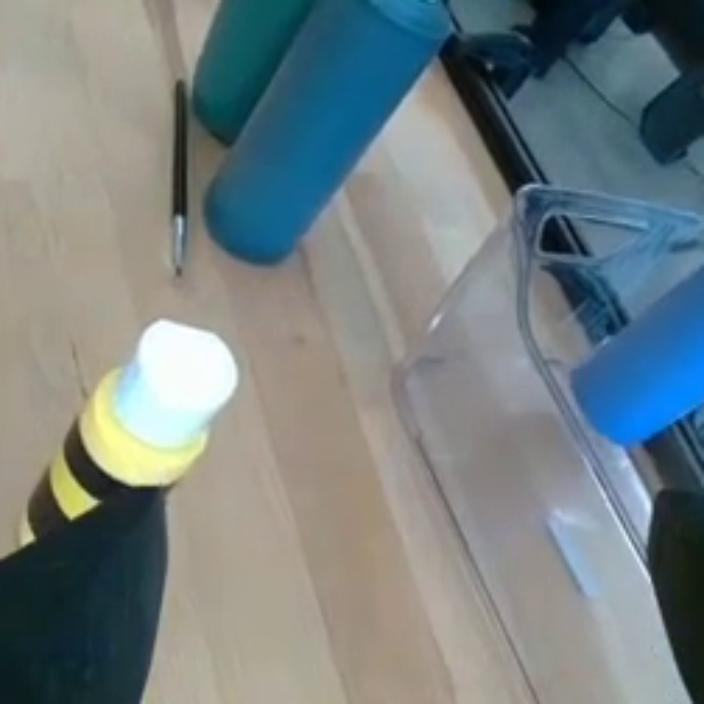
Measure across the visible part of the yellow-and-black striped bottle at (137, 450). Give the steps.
Physical span: about 3.0 cm
Opposite edges: (80, 416), (179, 475)
Apparent span = sqrt((179 - 80)^2 + (475 - 416)^2) = 115 px
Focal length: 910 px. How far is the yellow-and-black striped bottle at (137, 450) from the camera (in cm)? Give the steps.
Depth = focal length * physical span / apparent span = 910 * 3.0 / 115 = 23.7 cm
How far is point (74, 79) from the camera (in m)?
0.432
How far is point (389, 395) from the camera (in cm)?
41.5
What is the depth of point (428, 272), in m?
0.490
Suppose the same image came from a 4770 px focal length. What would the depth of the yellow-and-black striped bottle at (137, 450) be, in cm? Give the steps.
Depth = focal length * physical span / apparent span = 4770 * 3.0 / 115 = 124.4 cm
